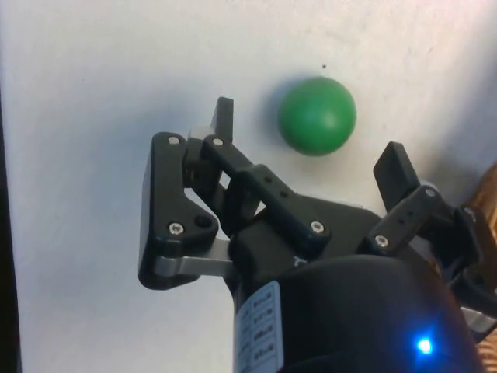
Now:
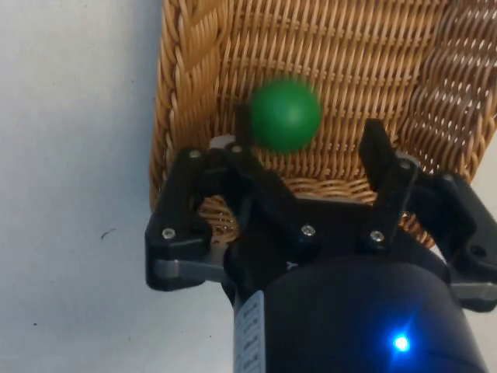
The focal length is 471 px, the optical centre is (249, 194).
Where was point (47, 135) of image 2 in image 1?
hidden
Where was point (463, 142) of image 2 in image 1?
out of view
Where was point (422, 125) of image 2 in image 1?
out of view
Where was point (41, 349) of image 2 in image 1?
out of view
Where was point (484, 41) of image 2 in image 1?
out of view
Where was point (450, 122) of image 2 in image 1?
out of view
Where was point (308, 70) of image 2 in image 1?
out of view
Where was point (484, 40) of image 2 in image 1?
out of view
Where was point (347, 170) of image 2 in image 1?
out of view
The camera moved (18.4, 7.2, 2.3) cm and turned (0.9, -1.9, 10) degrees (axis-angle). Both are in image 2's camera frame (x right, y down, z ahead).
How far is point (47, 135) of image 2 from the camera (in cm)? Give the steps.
Match in image 1: hidden, so can't triangulate
Depth ~ 32.7 cm
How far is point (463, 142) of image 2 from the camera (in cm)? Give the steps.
Match in image 1: out of view, so can't triangulate
Depth ~ 27.8 cm
